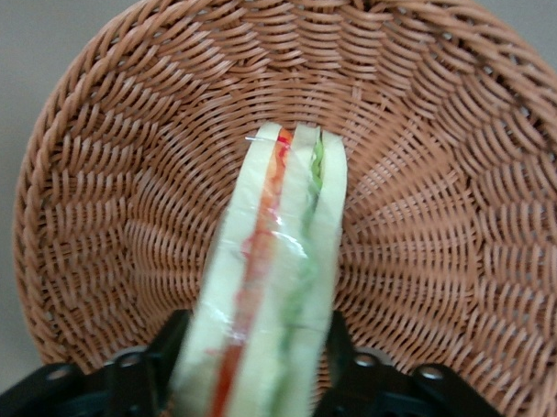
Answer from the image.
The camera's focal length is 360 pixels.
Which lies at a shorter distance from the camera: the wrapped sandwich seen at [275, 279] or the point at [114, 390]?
The point at [114, 390].

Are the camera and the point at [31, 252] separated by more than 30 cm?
Nope.

